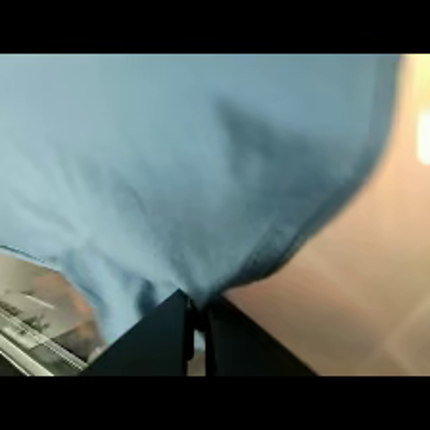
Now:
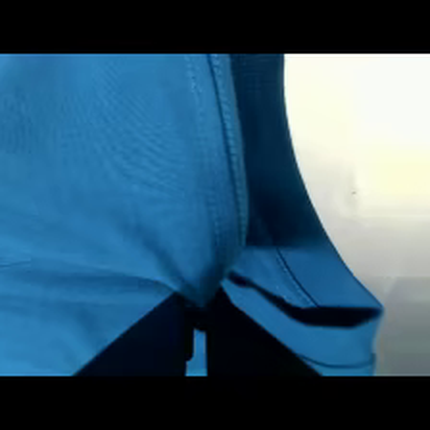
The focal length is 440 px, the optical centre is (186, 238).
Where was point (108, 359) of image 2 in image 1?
on the gripper
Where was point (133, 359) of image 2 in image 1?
on the gripper
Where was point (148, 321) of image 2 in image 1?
on the gripper
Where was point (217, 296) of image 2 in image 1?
on the gripper
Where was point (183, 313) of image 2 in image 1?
on the gripper
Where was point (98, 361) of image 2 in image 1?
on the gripper
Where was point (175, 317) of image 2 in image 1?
on the gripper
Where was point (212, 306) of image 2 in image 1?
on the gripper
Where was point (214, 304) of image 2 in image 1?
on the gripper
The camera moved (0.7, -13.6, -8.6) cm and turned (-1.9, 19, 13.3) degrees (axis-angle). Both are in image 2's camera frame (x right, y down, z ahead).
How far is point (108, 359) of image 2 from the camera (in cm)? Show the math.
In image 1: it moves with the camera, so can't triangulate
Depth: about 10.5 cm
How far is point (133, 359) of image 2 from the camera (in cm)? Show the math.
In image 1: it moves with the camera, so can't triangulate
Depth: about 10.5 cm
